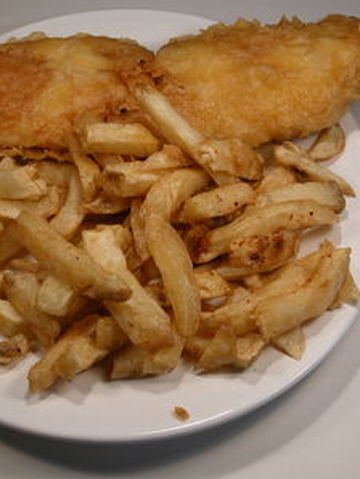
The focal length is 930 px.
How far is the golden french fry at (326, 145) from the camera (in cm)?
49.7
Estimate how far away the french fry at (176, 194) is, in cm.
46.1
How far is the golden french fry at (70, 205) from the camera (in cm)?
47.1
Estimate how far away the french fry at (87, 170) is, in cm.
47.0
